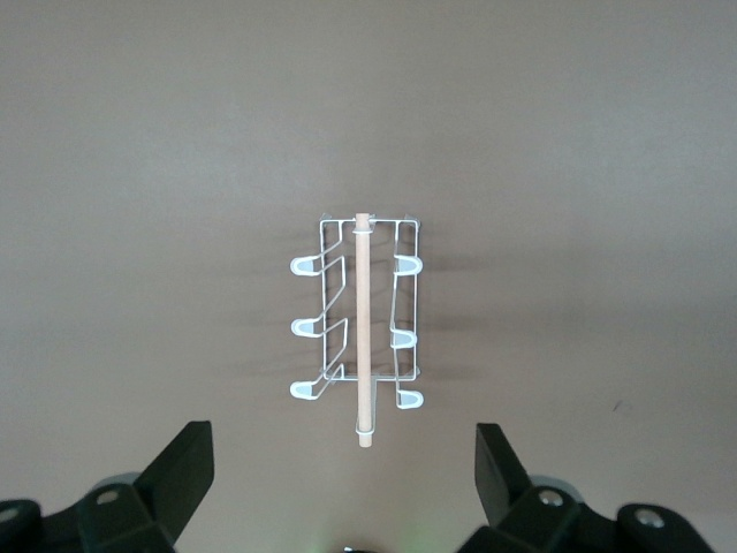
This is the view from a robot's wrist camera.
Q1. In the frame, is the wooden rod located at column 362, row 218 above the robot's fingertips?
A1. Yes.

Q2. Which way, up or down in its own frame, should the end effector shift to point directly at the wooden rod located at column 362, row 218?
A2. It's up.

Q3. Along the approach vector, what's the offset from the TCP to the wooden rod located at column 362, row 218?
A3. It's 282 millimetres.

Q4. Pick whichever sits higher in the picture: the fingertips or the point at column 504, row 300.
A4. The point at column 504, row 300 is higher in the picture.

